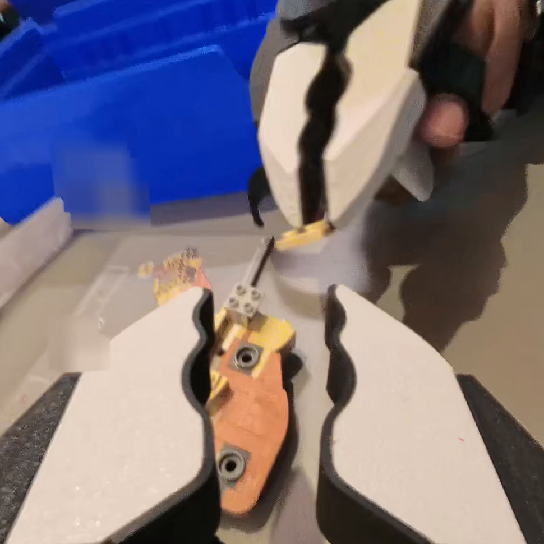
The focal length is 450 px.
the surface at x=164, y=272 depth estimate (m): 0.310
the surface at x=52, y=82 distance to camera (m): 0.515
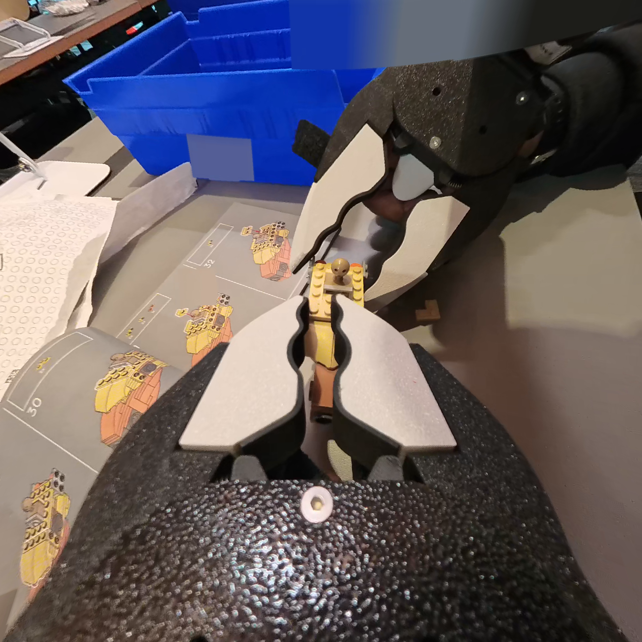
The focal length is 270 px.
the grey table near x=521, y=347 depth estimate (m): 0.177
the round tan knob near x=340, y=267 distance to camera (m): 0.144
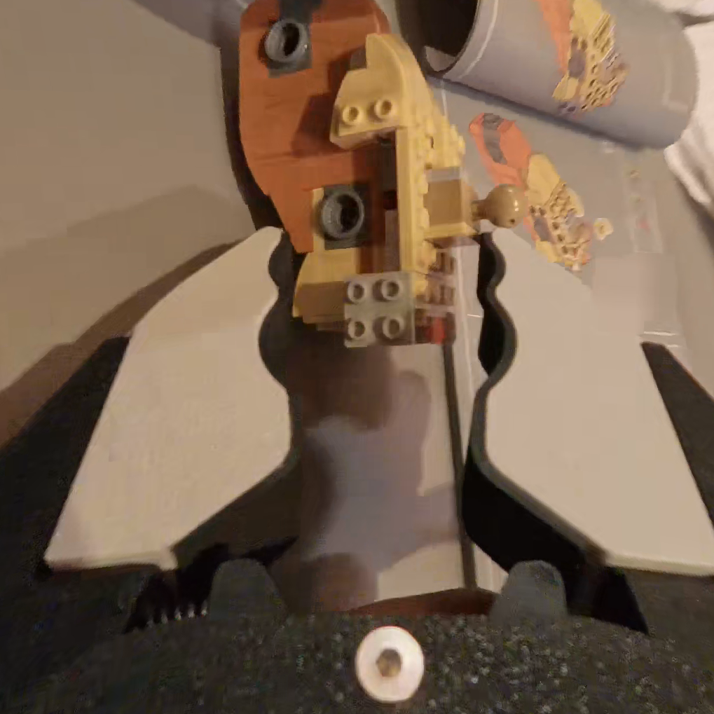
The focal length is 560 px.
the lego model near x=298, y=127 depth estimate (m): 0.138
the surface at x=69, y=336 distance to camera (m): 0.130
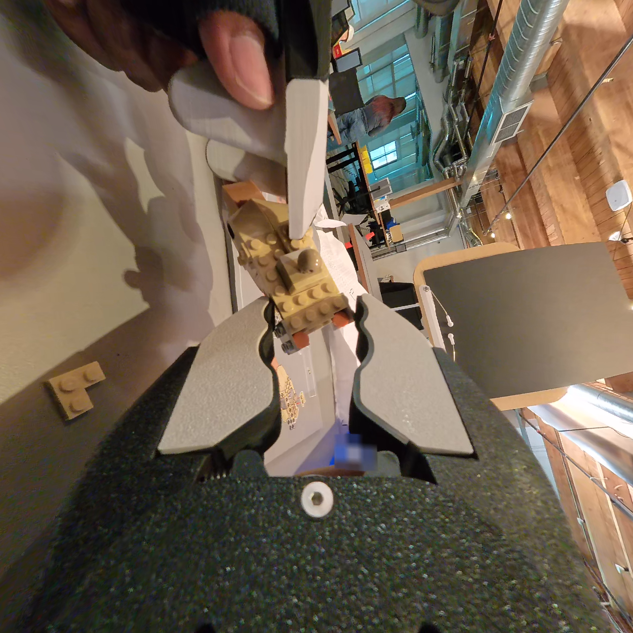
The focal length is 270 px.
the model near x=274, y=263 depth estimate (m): 0.123
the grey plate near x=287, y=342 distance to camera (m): 0.127
